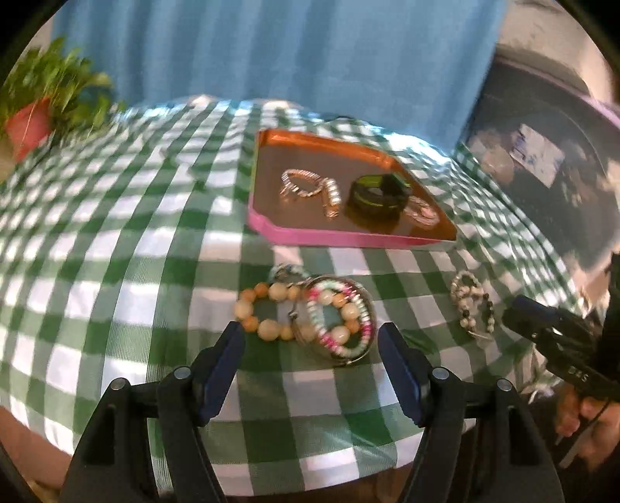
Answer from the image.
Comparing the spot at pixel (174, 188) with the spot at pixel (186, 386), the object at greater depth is the spot at pixel (174, 188).
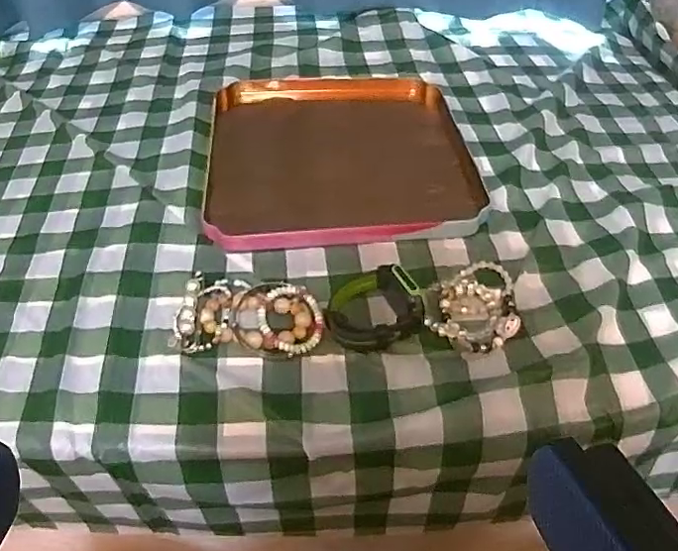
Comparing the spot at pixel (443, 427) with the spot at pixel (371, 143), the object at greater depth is the spot at pixel (371, 143).
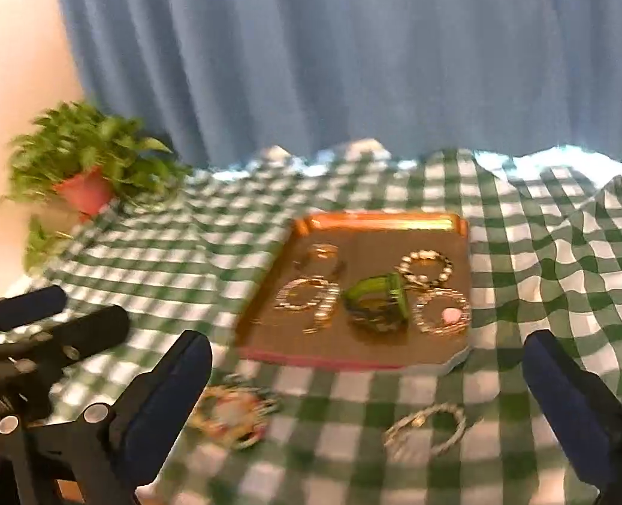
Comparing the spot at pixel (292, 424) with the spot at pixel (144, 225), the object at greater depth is the spot at pixel (144, 225).
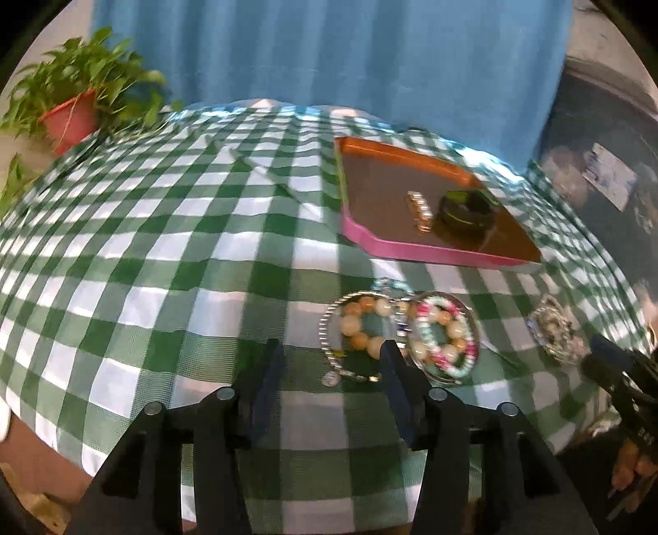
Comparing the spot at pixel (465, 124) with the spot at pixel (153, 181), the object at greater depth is the spot at pixel (465, 124).
